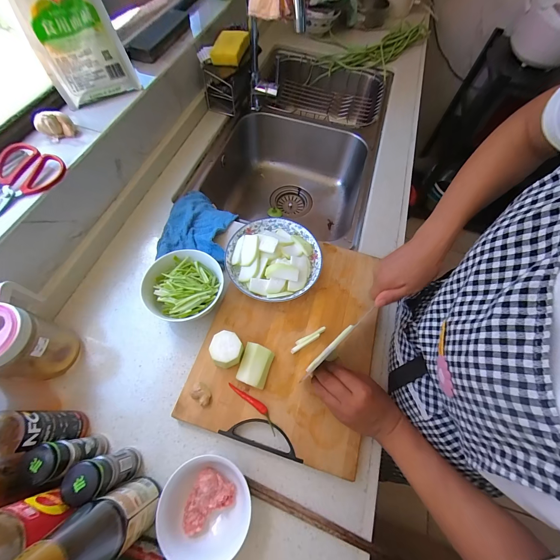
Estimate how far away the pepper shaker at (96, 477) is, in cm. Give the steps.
Edges: (60, 494), (142, 455)
Real size ≈ 11.2 cm
Size in pixels = √((142 − 60)² + (494 − 455)²) = 91 px
Focal length ≈ 260 px
Distance = focal length × real size / size in pixels = 260 × 11.2 / 91 = 32.0 cm
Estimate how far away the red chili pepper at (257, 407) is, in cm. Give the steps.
Edges: (228, 383), (275, 435)
Real size ≈ 10.5 cm
Size in pixels = √((275 − 228)² + (435 − 383)²) = 70 px
Distance = focal length × real size / size in pixels = 260 × 10.5 / 70 = 39.0 cm
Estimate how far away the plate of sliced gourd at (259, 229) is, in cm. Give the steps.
Edges: (224, 260), (322, 260)
Real size ≈ 18.1 cm
Size in pixels = 322 − 224 = 98 px
Distance = focal length × real size / size in pixels = 260 × 18.1 / 98 = 48.0 cm
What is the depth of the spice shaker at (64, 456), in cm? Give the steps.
Edges: (25, 479), (104, 436)
Real size ≈ 11.4 cm
Size in pixels = √((104 − 25)² + (479 − 436)²) = 90 px
Distance = focal length × real size / size in pixels = 260 × 11.4 / 90 = 32.9 cm
